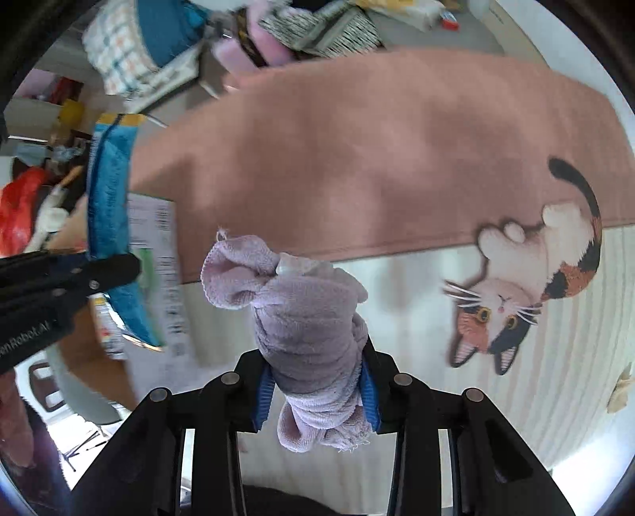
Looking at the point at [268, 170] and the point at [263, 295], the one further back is the point at [268, 170].
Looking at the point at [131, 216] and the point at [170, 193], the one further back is the point at [170, 193].
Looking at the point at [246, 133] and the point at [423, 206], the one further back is the point at [246, 133].
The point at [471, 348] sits 21.3 cm from the camera.
